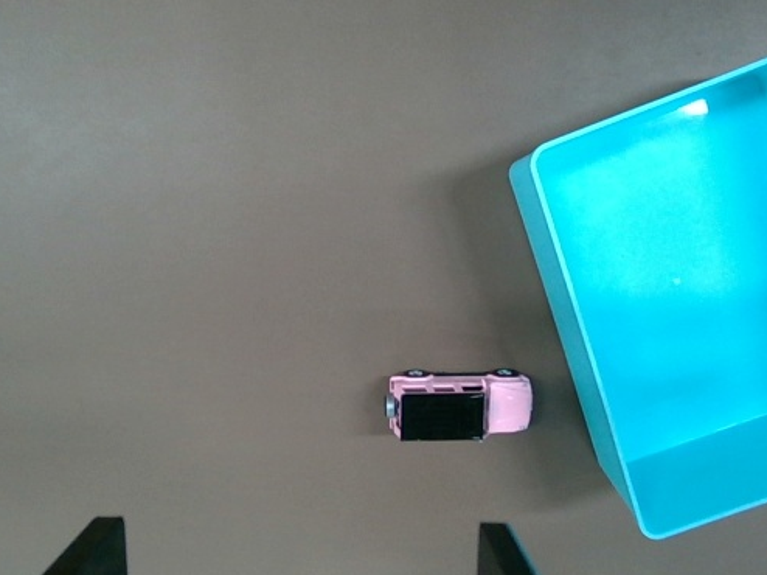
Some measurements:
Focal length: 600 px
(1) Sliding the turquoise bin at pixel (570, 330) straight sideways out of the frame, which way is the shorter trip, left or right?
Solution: Right
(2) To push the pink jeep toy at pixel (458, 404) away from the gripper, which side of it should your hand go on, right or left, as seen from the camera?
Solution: Left
